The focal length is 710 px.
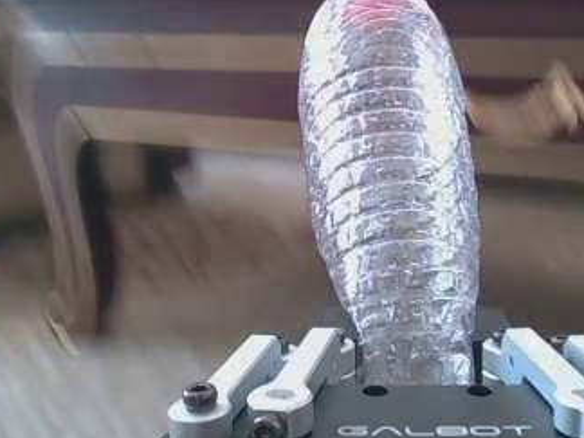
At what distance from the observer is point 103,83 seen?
33.31 inches

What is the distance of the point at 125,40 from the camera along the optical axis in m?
0.802

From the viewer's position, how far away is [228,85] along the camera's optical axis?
0.751 m

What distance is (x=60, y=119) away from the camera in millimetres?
905

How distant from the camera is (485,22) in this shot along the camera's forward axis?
571 millimetres

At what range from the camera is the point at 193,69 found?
0.767 meters

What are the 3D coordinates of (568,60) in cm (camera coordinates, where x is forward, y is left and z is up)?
(54.5, -22.5, 12.9)

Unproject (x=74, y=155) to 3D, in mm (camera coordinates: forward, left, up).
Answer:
(924, 272, 82)

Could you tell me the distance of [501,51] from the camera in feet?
1.879

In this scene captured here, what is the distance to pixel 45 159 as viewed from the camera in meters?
0.936

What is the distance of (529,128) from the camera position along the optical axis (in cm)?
58.2
